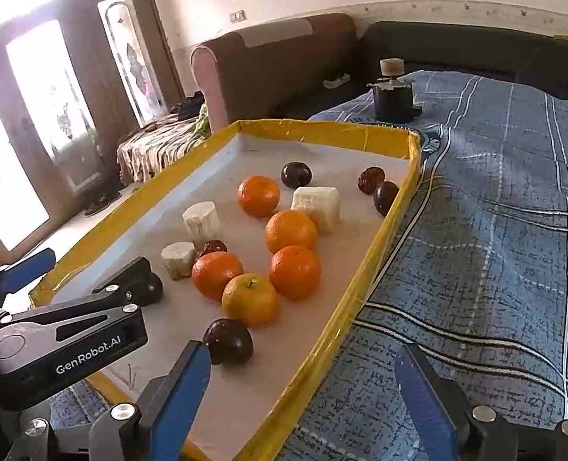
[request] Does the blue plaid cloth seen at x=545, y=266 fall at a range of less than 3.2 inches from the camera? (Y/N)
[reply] N
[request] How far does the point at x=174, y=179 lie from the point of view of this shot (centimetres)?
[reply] roughly 33.2 centimetres
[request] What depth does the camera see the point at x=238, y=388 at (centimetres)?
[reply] roughly 16.4 centimetres
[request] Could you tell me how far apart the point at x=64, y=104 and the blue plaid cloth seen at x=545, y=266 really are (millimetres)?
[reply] roughly 3180 millimetres
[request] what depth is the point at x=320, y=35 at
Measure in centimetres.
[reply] roughly 146.9 centimetres
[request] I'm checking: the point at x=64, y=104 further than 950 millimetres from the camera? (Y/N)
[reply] Y
